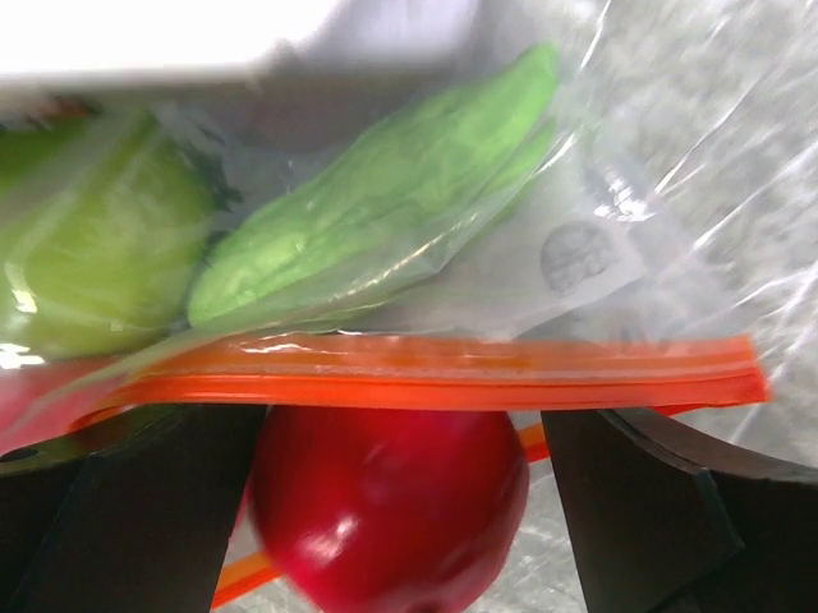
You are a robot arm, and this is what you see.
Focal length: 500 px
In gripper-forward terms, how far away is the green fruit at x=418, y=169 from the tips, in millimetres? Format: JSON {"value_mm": 55}
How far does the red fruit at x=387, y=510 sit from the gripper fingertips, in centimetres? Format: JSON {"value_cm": 4.9}
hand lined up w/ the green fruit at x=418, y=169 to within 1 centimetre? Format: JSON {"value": false}
